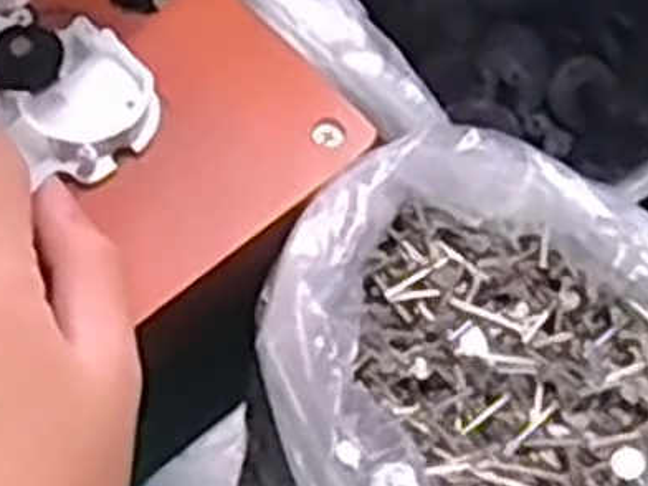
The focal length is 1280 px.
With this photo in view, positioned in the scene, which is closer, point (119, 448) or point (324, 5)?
point (119, 448)

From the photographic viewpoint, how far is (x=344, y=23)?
13.31 inches

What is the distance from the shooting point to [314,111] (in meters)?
0.333

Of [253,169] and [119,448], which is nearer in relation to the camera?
[119,448]

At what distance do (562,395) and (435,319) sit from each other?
3.5 centimetres

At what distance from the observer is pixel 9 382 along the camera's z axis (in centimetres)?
25.2

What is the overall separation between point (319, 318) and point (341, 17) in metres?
0.090

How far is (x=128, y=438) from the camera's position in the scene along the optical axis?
11.10 inches

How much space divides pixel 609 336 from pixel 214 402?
0.108 metres

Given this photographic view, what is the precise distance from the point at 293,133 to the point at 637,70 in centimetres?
10.0

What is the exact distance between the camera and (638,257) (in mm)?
310

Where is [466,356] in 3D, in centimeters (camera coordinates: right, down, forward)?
(3.4, 2.7, 31.5)

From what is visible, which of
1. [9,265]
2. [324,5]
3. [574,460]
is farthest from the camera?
[324,5]

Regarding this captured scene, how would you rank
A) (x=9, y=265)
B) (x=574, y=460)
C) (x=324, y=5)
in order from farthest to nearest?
1. (x=324, y=5)
2. (x=574, y=460)
3. (x=9, y=265)

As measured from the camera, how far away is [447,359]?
31.4 cm

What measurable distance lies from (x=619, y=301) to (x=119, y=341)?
119 mm

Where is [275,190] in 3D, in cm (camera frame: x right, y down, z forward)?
(-1.2, -1.3, 32.5)

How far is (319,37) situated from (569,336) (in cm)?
9.9

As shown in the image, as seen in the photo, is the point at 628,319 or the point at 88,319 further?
the point at 628,319

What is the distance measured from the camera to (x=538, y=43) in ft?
1.183

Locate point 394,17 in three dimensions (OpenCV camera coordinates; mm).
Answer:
(19, -61, 350)

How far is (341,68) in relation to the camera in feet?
1.100

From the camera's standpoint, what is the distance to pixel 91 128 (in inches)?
12.67
